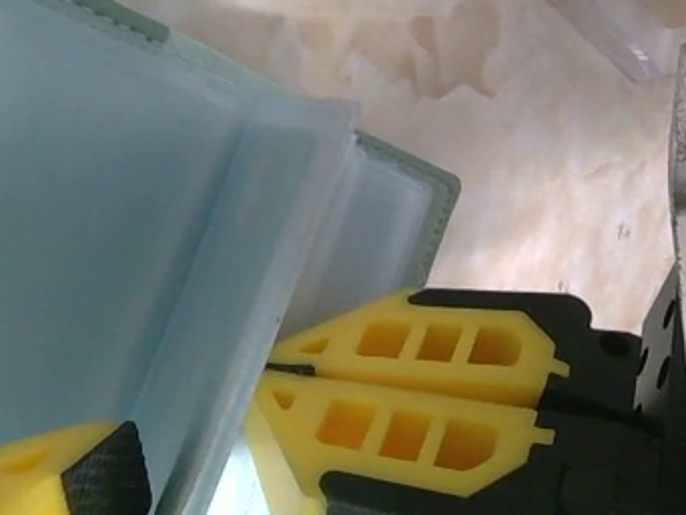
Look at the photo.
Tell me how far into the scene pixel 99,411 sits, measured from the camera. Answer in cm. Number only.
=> 14.5
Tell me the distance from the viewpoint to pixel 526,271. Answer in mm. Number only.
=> 268
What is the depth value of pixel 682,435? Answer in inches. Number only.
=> 5.1
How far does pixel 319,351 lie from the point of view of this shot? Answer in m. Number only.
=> 0.165
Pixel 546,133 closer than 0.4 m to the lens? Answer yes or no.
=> Yes
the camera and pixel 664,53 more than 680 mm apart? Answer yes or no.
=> No
